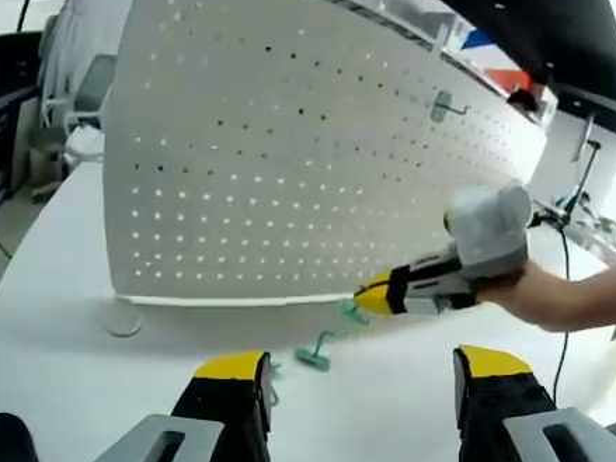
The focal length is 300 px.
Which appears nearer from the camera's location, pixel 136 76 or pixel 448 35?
pixel 136 76

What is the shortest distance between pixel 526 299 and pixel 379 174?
0.751 feet

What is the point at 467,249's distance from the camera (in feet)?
0.70

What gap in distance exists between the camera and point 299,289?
417 mm

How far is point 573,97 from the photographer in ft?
10.27

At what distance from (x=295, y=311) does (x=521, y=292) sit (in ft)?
0.96

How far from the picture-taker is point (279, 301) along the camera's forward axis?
0.41 meters

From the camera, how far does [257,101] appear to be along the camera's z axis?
0.866 ft

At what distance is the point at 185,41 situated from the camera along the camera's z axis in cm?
20.9

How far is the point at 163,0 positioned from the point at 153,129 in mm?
121

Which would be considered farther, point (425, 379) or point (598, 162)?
point (598, 162)

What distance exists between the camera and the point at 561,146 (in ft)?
11.80

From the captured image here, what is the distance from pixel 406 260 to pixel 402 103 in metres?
0.26

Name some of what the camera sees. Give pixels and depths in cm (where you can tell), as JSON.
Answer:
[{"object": "small round disc", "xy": [122, 323], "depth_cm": 29.6}, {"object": "large white pegboard", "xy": [284, 136], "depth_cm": 29.3}, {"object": "white table", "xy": [87, 375]}]

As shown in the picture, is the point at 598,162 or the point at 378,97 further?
the point at 598,162

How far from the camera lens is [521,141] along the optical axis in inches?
16.91

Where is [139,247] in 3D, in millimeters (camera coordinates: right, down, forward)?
(-192, 21, 298)

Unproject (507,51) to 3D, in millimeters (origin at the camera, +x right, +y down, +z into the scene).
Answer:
(2694, -2529, 2906)
